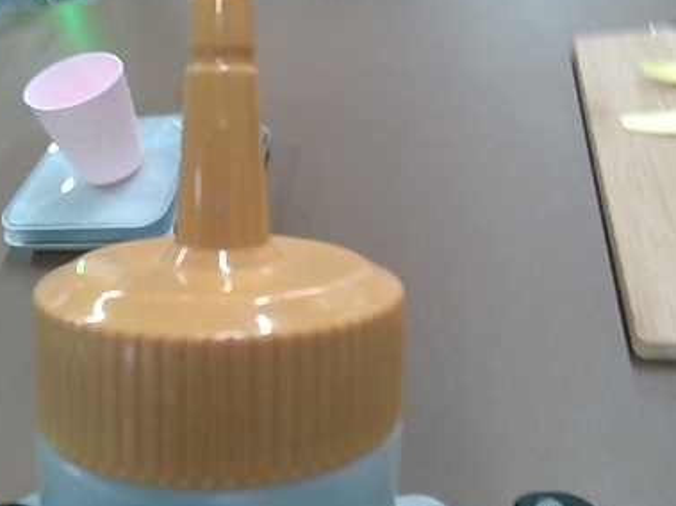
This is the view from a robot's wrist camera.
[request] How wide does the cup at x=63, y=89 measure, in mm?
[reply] I'd put it at 66 mm.
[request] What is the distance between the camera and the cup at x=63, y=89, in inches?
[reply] Roughly 21.2 in.
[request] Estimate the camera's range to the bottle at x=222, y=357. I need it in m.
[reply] Close to 0.080 m.
